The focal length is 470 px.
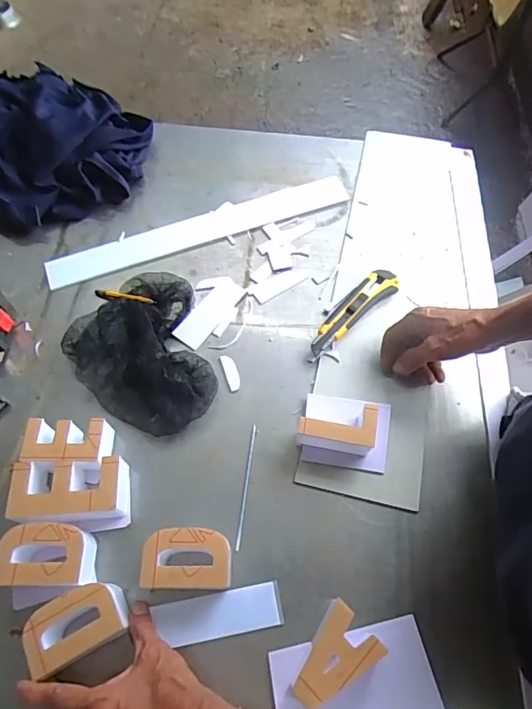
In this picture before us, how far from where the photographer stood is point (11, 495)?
472mm

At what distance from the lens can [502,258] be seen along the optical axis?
1.522 metres

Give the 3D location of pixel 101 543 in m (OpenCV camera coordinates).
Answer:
(-0.174, 0.200, 0.498)

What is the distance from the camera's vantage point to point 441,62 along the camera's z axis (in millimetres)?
2230

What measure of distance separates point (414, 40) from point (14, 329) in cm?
261.9

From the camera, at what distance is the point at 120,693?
376 mm

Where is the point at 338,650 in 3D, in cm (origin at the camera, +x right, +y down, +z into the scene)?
(6.5, 26.3, 41.8)

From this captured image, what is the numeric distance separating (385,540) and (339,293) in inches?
12.45

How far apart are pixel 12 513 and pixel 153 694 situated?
21.8 cm

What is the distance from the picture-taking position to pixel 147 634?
0.426 m

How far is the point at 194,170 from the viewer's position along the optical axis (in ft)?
2.483

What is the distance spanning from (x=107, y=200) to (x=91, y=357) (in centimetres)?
27.6

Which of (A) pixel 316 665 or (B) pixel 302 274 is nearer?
(A) pixel 316 665

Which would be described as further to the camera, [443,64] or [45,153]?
[443,64]

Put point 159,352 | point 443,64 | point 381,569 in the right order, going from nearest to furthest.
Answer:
point 381,569
point 159,352
point 443,64

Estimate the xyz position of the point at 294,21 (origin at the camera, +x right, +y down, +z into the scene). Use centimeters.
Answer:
(14.2, -166.4, 234.2)

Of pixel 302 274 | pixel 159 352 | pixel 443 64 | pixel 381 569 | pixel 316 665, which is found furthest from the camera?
pixel 443 64

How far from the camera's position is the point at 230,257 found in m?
0.675

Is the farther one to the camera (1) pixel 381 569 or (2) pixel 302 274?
(2) pixel 302 274

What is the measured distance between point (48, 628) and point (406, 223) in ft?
2.175

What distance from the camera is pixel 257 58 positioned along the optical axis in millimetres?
2196

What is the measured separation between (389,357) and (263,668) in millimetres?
358

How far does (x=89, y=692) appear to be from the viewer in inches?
14.89
